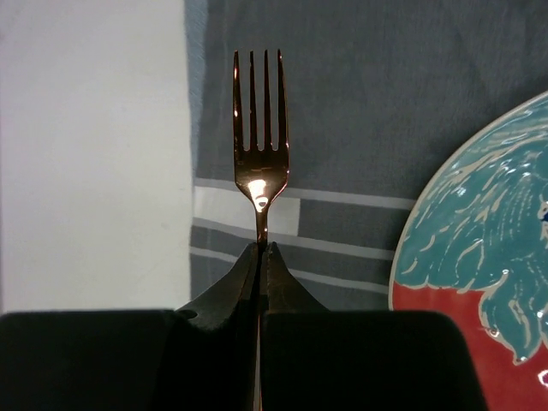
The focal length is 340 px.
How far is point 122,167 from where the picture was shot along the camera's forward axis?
0.293 metres

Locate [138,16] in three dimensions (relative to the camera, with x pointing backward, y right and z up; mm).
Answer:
(-275, -113, 157)

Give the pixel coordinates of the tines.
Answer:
(267, 111)

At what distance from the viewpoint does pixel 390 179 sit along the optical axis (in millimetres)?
192

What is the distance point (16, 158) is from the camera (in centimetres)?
36.3

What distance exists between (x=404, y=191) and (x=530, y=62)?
8.3 cm

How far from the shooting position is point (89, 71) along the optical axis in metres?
0.304

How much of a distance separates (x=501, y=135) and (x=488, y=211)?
0.037 meters

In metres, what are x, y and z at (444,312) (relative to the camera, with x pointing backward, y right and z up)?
(-0.178, 0.090, -0.056)

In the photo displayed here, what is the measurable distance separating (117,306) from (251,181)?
0.230 meters

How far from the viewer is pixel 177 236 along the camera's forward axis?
27.1 cm

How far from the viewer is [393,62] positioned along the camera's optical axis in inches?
7.29

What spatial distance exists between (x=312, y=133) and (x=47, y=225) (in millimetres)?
299

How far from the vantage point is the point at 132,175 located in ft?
0.947

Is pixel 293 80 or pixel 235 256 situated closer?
pixel 293 80

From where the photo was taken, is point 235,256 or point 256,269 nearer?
point 256,269

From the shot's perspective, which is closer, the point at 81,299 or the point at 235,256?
the point at 235,256

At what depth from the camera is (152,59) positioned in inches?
10.66
